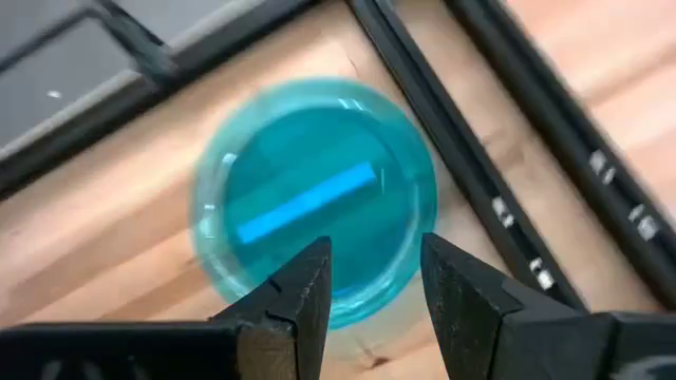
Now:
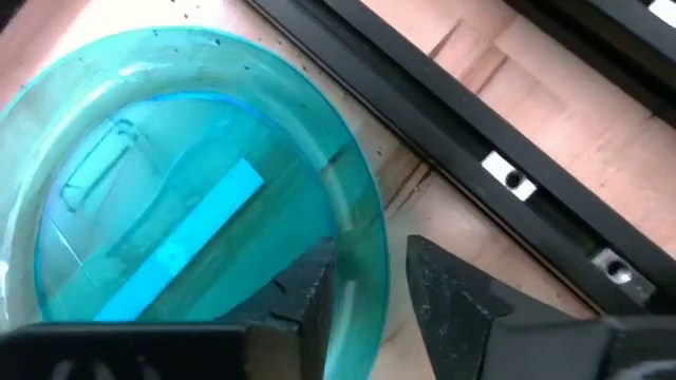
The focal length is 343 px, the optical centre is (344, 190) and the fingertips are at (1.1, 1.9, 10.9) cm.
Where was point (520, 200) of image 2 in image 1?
[504, 227]
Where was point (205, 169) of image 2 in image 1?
[347, 159]
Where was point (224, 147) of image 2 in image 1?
[358, 151]
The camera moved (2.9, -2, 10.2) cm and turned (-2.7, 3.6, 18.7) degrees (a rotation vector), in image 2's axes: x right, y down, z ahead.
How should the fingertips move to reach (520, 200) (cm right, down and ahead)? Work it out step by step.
Same point in image 1: (504, 227)
Lens distortion: small
With the camera's turn undone = (504, 227) rotated by (2.7, -3.6, -18.7) degrees = (479, 162)
Shift in x = 479 − 520 = -41 px
Pixels from centre = 479 − 344 = 135 px
Depth = (focal length × move right − pixels from centre × move ahead) / shift = (343 × 2.9 − 135 × 10.2) / (-41) = (994.7 − 1377) / (-41) = -382.3 / (-41) = 9.3 cm
Right of the camera = (x − centre x) × depth / focal length = (520 − 344) × 9.3 / 343 = 4.8 cm
Down from the camera = (y − centre y) × depth / focal length = (200 − 190) × 9.3 / 343 = 0.3 cm
Offset = (right, down, depth) − fingertips = (4.8, 0.3, 9.3) − (1.1, 1.9, 10.9) = (3.7, -1.6, -1.6) cm
Between the fingers? no
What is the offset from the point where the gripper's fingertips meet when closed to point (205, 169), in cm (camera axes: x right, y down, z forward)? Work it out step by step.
Same point in image 1: (347, 159)
Lens distortion: small
With the camera's turn undone = (347, 159) rotated by (2.7, -3.6, -18.7) degrees = (313, 147)
Shift in x = 313 − 205 = 108 px
Pixels from centre = 313 − 344 = -31 px
Depth = (focal length × move right − pixels from centre × move ahead) / shift = (343 × 2.9 − (-31) × 10.2) / 108 = (994.7 − (-316.2)) / 108 = 1310.9 / 108 = 12.1 cm
Right of the camera = (x − centre x) × depth / focal length = (205 − 344) × 12.1 / 343 = -4.9 cm
Down from the camera = (y − centre y) × depth / focal length = (169 − 190) × 12.1 / 343 = -0.7 cm
Offset = (right, down, depth) − fingertips = (-4.9, -0.7, 12.1) − (1.1, 1.9, 10.9) = (-6.0, -2.6, 1.2) cm
Between the fingers? no
